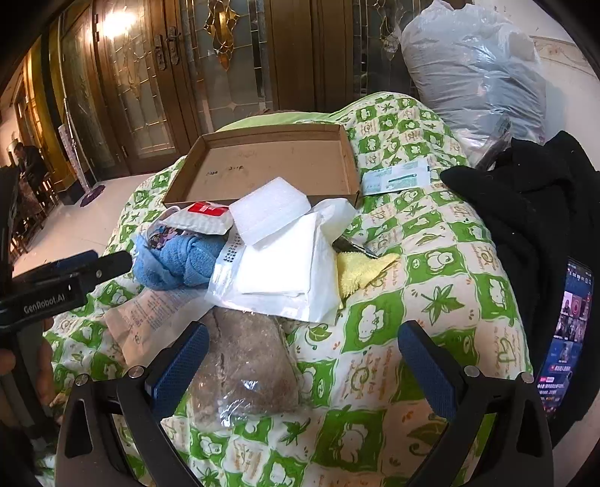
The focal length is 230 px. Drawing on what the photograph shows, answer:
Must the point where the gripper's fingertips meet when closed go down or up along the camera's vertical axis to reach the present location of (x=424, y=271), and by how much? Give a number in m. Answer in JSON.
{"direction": "up", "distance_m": 0.026}

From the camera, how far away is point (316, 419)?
0.127 meters

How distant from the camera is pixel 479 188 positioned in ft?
0.624

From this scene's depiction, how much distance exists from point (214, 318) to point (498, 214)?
11.75 inches

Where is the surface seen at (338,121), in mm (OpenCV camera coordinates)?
(73, -285, 426)

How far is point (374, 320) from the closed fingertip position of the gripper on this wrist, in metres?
0.049

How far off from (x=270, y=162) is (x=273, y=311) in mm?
310

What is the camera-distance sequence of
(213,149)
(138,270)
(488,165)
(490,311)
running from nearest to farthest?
(490,311)
(138,270)
(488,165)
(213,149)

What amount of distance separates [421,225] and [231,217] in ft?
0.632

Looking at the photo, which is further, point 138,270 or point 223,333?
point 138,270

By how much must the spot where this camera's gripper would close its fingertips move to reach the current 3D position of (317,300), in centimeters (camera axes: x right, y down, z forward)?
(0.8, -0.6, 3.2)

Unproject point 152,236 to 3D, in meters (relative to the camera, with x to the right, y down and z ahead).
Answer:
(-0.213, -0.028, 0.273)

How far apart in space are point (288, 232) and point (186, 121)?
1497 millimetres

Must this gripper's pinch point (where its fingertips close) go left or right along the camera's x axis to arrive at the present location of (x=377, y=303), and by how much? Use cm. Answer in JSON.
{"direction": "right", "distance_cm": 5.0}

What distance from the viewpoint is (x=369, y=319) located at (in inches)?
5.89

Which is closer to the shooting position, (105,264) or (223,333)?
(105,264)

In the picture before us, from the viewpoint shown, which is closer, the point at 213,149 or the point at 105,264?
the point at 105,264

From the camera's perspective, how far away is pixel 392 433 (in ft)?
0.275

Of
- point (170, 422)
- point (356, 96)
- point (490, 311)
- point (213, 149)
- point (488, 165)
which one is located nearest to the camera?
point (490, 311)

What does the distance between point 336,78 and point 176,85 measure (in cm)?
97.8

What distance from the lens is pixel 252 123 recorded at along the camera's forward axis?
523mm

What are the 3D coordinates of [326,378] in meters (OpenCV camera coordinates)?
(0.015, 0.085, 0.145)

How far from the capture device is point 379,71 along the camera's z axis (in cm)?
78.8

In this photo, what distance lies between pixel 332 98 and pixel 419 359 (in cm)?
120.2

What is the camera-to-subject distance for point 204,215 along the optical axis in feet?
0.724

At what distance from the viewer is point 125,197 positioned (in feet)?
4.579

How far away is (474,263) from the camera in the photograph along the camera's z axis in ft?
0.432
